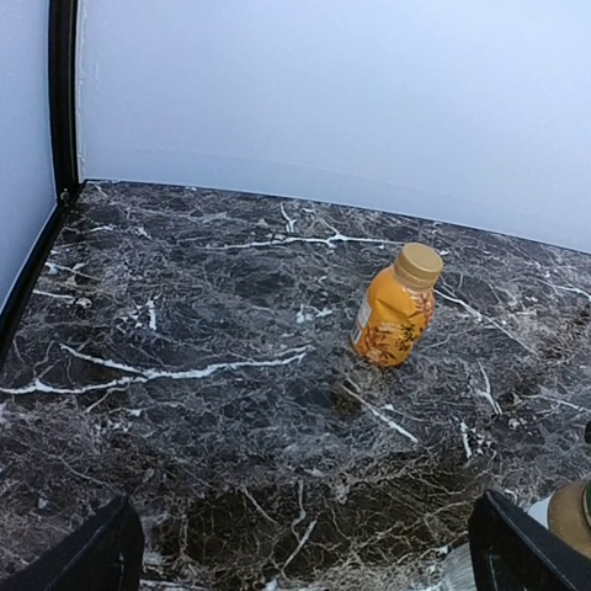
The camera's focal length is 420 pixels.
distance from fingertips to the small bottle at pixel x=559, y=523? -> Around 7 in, I'd say.
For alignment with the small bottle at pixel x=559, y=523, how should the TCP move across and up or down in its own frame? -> It's 5 in to the right and 4 in down in the gripper's frame.
